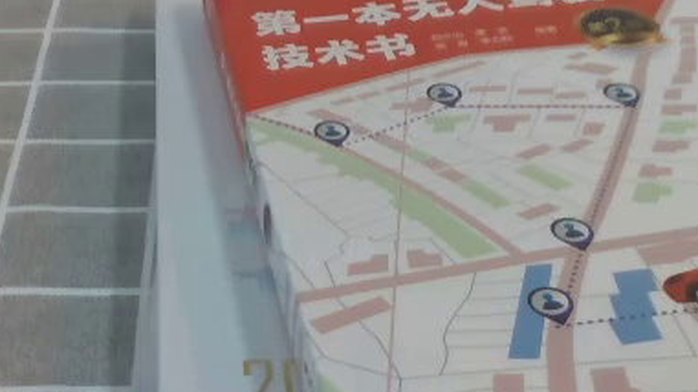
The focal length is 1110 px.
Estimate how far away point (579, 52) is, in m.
0.35
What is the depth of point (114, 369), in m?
0.29
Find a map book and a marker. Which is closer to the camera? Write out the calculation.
Map book: pixel (530, 152), depth ≈ 31.4 cm
Marker: pixel (550, 303), depth ≈ 26.5 cm
Compare the depths: 26.5 < 31.4
Closer to the camera: marker
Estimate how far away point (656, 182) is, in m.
0.30
